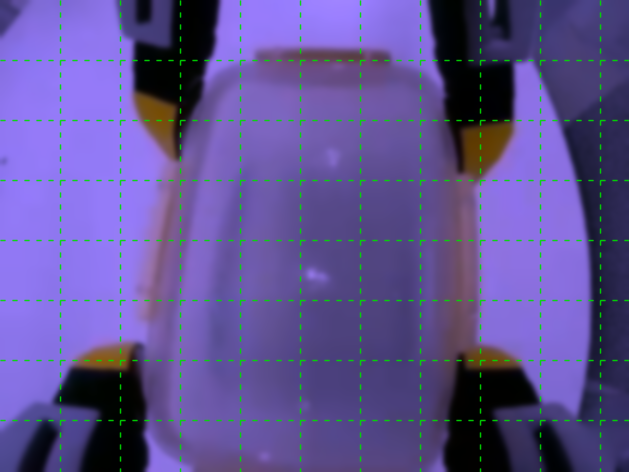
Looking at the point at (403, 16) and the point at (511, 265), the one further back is the point at (403, 16).
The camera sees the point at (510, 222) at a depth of 163 mm.
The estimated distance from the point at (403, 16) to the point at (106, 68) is 305 mm.
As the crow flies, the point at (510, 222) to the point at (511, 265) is 27 mm.
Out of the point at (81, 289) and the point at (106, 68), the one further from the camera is the point at (106, 68).
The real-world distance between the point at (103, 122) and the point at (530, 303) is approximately 353 mm.
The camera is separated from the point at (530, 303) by 150 mm.
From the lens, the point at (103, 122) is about 202 mm away.
